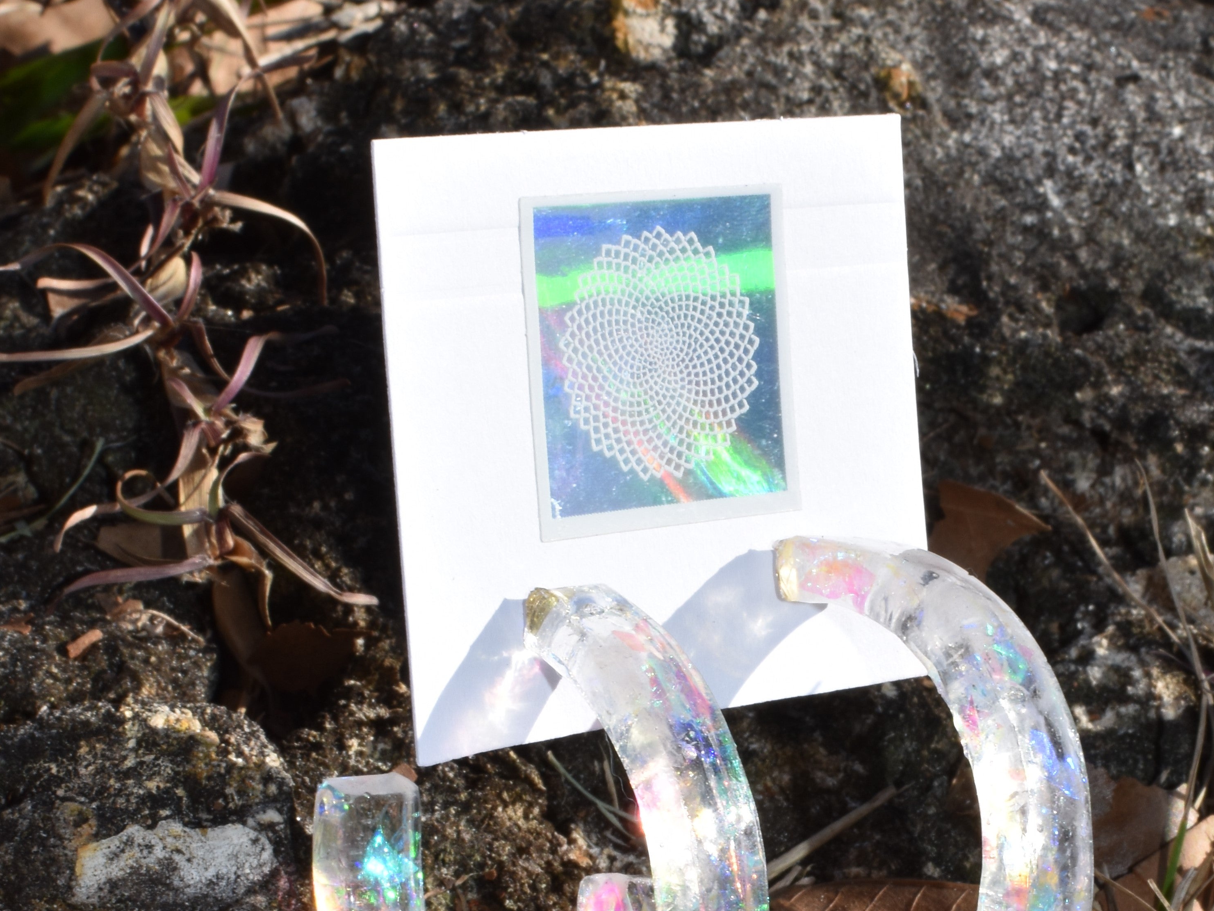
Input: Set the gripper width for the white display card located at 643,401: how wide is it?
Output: ~0.056 m
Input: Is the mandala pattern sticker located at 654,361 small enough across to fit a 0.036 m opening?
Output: Yes
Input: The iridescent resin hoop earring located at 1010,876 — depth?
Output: ~0.214 m
